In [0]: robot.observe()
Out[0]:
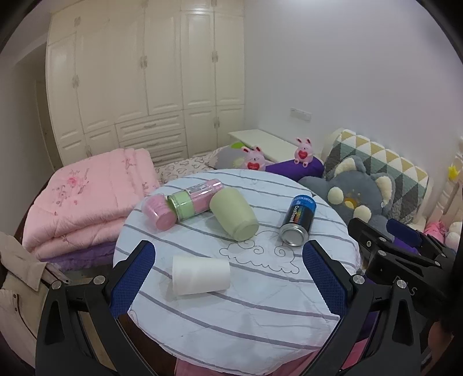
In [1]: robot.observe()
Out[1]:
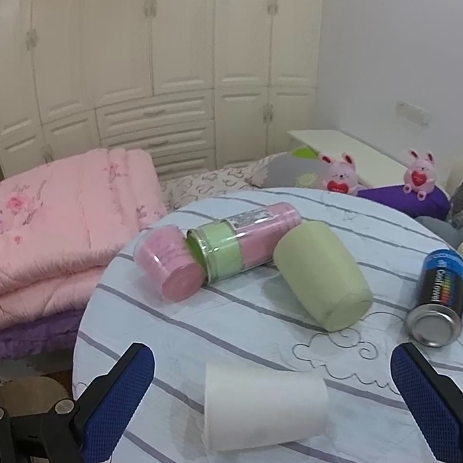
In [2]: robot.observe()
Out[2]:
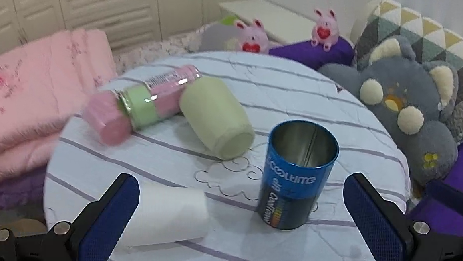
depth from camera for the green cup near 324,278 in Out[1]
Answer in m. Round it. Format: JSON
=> {"answer_m": 0.27}
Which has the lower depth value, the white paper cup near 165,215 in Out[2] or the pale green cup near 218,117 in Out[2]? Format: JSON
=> {"answer": "white paper cup"}
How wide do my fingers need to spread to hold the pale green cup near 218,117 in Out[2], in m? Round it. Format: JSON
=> {"answer_m": 0.07}
